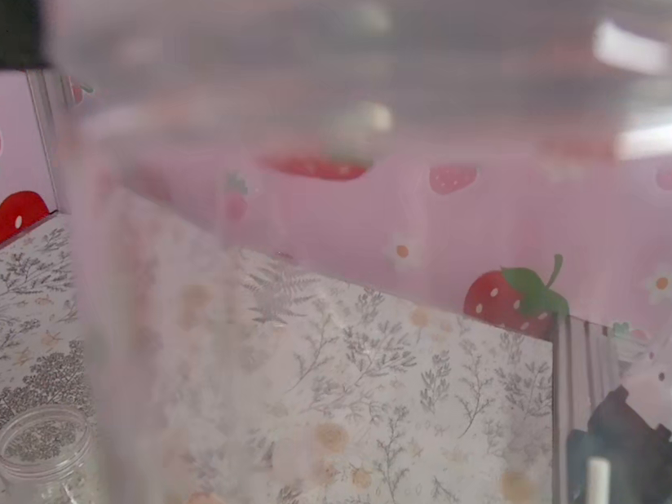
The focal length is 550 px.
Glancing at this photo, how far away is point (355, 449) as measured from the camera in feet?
1.734

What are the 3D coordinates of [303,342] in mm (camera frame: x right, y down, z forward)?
(-29, 93, 597)

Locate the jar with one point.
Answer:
(456, 311)

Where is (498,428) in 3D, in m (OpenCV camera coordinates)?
(0.175, 0.180, 0.555)

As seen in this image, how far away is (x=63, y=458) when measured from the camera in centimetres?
52.9

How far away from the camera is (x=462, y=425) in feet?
1.844

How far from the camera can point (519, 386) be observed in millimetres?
586

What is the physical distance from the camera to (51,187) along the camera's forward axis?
0.863 metres

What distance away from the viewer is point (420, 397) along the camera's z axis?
0.586 metres

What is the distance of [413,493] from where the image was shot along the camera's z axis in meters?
0.500

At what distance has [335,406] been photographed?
558 millimetres
